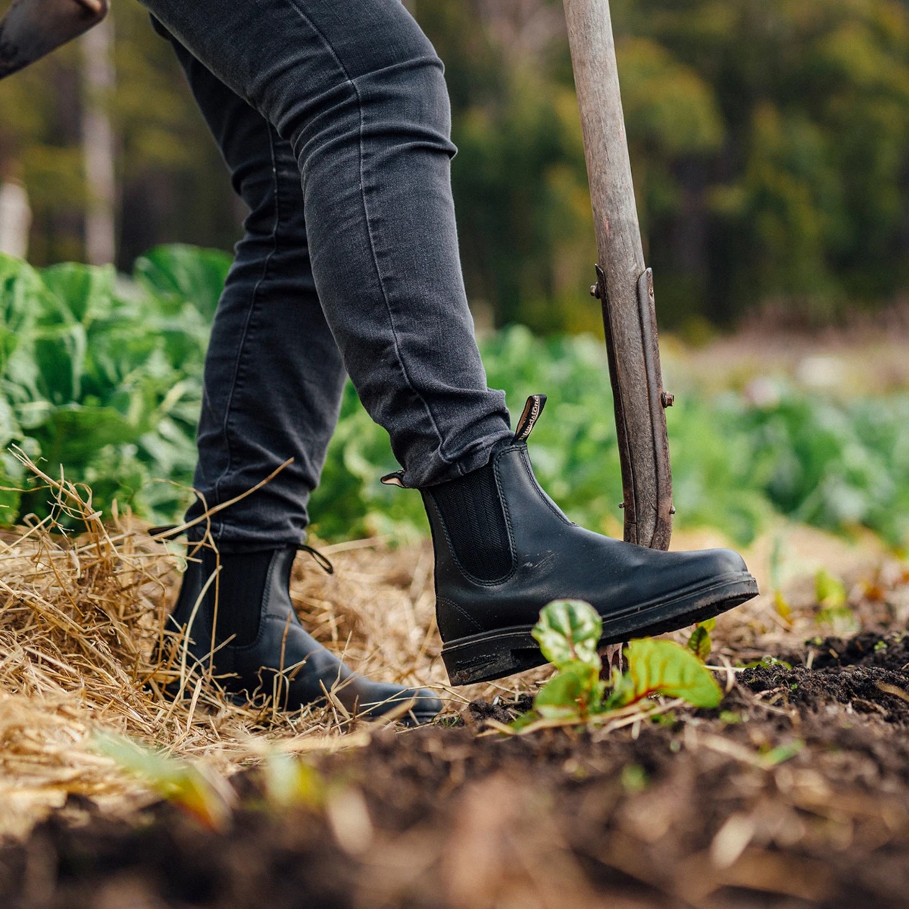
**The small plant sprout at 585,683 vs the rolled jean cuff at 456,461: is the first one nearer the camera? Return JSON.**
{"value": true}

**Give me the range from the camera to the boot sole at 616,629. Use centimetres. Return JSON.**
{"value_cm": 118.9}

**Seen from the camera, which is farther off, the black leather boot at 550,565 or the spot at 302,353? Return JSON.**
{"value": "spot at 302,353"}

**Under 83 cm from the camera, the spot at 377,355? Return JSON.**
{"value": false}

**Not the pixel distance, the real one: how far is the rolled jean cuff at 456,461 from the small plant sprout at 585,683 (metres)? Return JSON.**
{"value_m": 0.258}

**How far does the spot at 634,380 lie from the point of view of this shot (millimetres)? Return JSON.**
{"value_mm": 1308}

